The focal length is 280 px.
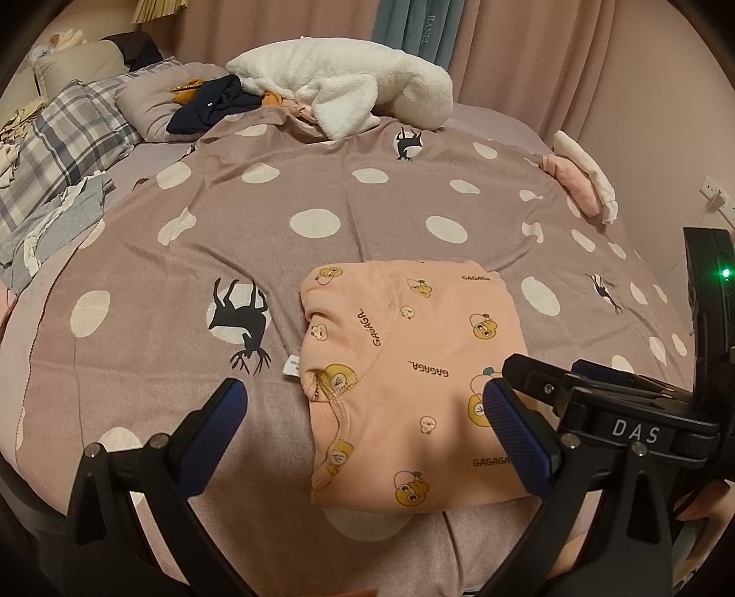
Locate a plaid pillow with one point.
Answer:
(60, 138)

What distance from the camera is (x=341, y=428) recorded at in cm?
16.5

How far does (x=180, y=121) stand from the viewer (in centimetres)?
47.1

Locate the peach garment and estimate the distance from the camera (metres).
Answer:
[414, 381], 0.188 metres

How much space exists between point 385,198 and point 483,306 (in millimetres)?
257

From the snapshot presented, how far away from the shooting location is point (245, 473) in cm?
14.9

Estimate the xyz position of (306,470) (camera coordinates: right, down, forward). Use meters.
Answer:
(-0.042, 0.114, 0.160)

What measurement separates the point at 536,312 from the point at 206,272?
1.264 ft

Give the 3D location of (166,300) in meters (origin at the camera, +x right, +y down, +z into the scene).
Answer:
(-0.202, 0.001, 0.228)

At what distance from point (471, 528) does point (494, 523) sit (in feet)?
0.07

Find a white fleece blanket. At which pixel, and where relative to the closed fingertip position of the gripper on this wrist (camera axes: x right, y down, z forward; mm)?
[349, 92], offset (-41, -474, 350)

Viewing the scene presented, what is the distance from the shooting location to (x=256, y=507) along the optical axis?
13.5cm

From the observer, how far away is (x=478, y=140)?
599mm

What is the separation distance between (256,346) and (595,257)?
2.106ft

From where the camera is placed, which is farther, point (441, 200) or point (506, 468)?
point (441, 200)

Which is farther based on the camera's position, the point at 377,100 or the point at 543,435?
the point at 377,100

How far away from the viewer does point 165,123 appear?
1.615 ft

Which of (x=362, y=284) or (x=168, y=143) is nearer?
(x=362, y=284)

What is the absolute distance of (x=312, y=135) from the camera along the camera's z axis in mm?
521

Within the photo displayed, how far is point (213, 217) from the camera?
324 millimetres
